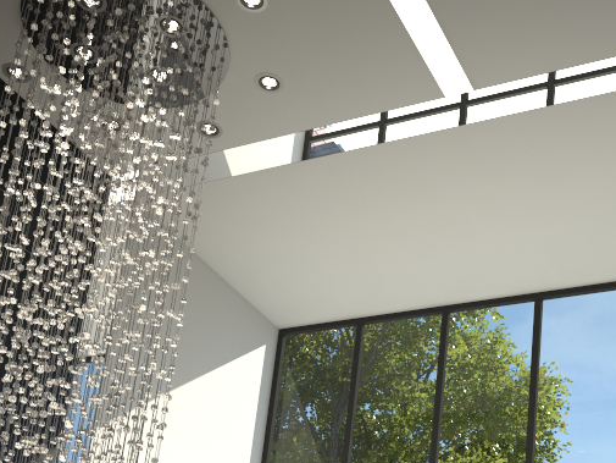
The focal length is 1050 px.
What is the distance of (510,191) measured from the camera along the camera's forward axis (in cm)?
813

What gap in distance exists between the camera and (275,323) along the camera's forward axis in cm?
1042

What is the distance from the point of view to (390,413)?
370 inches

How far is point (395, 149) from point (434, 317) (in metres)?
2.31

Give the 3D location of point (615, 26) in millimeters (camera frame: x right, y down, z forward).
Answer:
(1809, -1160, 6653)

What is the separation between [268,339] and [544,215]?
3.17 meters

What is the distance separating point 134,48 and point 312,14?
111 cm

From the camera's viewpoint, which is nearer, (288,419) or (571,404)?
(571,404)

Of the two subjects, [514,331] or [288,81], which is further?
[514,331]

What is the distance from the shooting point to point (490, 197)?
8226 millimetres

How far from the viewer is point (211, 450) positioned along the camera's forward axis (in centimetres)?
912

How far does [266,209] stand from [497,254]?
192 cm

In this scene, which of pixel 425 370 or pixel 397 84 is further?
pixel 425 370

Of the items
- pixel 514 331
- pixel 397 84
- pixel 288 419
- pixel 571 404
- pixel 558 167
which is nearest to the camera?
pixel 397 84

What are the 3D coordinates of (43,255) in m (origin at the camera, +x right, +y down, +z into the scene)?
(-1.49, 0.15, 6.21)

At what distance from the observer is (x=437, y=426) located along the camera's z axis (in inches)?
357

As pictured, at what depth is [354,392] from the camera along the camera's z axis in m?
9.69

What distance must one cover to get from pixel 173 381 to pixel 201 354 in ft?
1.66

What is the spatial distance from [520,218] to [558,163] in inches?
28.9

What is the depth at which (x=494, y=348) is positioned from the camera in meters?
9.24

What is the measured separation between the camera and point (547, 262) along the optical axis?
8.88 metres

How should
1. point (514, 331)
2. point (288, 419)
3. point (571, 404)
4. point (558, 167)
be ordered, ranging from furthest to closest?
point (288, 419), point (514, 331), point (571, 404), point (558, 167)

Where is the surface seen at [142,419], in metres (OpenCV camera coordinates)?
(-0.97, 1.06, 6.10)
